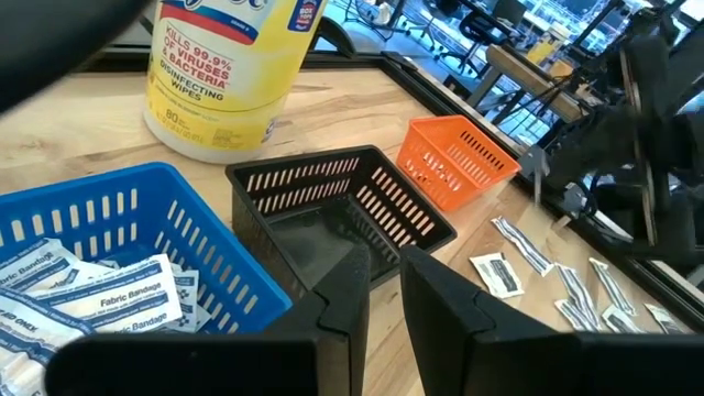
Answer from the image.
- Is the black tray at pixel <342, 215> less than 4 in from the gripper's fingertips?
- nope
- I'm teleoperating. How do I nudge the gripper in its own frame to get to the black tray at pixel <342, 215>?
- left 0.9 in, then down 2.7 in, then forward 8.3 in
